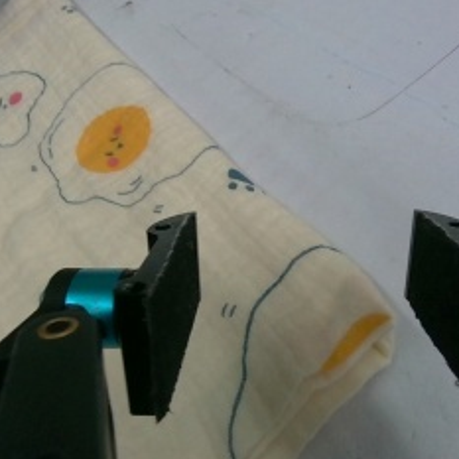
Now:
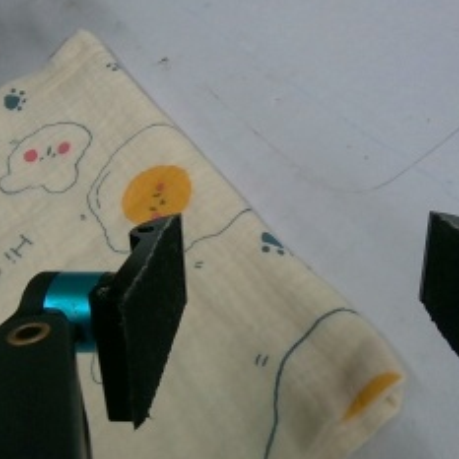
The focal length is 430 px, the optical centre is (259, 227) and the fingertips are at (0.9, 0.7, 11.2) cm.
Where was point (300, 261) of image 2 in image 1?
[272, 197]
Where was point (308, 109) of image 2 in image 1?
[284, 40]
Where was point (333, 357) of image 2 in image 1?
[310, 301]
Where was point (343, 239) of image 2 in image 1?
[323, 173]
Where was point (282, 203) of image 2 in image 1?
[255, 140]
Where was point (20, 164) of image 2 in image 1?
out of view
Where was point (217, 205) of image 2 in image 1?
[179, 143]
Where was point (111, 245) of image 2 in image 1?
[63, 196]
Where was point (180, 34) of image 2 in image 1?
out of view
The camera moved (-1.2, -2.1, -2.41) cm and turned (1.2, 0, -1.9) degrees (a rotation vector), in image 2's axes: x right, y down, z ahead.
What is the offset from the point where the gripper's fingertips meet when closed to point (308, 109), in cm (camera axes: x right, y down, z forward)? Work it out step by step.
Same point in image 1: (284, 40)
Lens distortion: small
With the camera's turn undone = (284, 40) rotated by (-1.2, 0, 1.9) degrees = (290, 52)
Parallax in y = 52 - 109 = -57 px
Pixels from centre = 52 - 227 = -175 px
Depth = (focal length * move down - pixels from centre * move ahead) / parallax = (430 * (-2.1) - (-175) * (-2.41)) / (-57) = (-903 - 421.75) / (-57) = -1324.75 / (-57) = 23.2 cm
Right of the camera = (x - centre x) * depth / focal length = (308 - 259) * 23.2 / 430 = 2.6 cm
Down from the camera = (y - centre y) * depth / focal length = (109 - 227) * 23.2 / 430 = -6.4 cm
From the fingertips = (right, down, depth) - fingertips = (2.6, -6.4, 23.2) - (0.9, 0.7, 11.2) = (1.7, -7.1, 12.0) cm
Between the fingers? no
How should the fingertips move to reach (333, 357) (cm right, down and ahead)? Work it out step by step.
Same point in image 1: (310, 301)
Lens distortion: small
With the camera's turn undone = (310, 301) rotated by (-1.2, 0, 1.9) degrees = (308, 312)
Parallax in y = 312 - 357 = -45 px
Pixels from centre = 312 - 227 = 85 px
Depth = (focal length * move down - pixels from centre * move ahead) / parallax = (430 * (-2.1) - 85 * (-2.41)) / (-45) = (-903 - (-204.85)) / (-45) = -698.15 / (-45) = 15.5 cm
Right of the camera = (x - centre x) * depth / focal length = (333 - 259) * 15.5 / 430 = 2.7 cm
Down from the camera = (y - centre y) * depth / focal length = (357 - 227) * 15.5 / 430 = 4.7 cm
From the fingertips = (right, down, depth) - fingertips = (2.7, 4.7, 15.5) - (0.9, 0.7, 11.2) = (1.8, 4.0, 4.3) cm
Between the fingers? no
